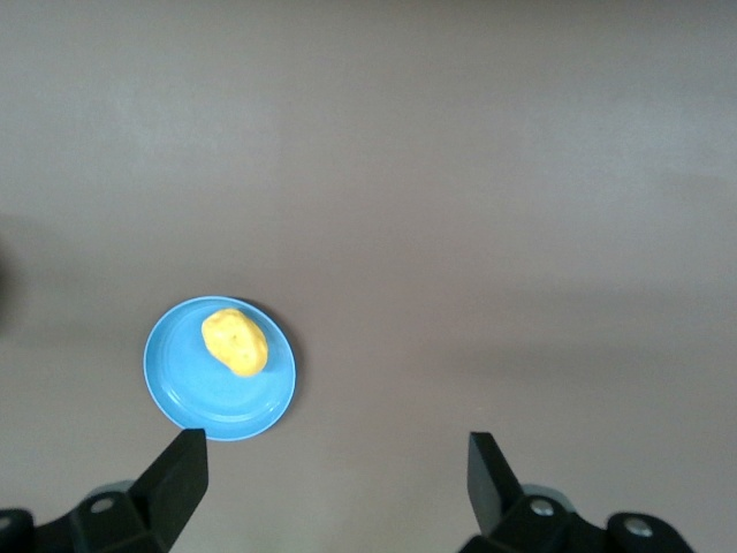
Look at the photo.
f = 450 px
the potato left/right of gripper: Left
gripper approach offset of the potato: 36.7 centimetres
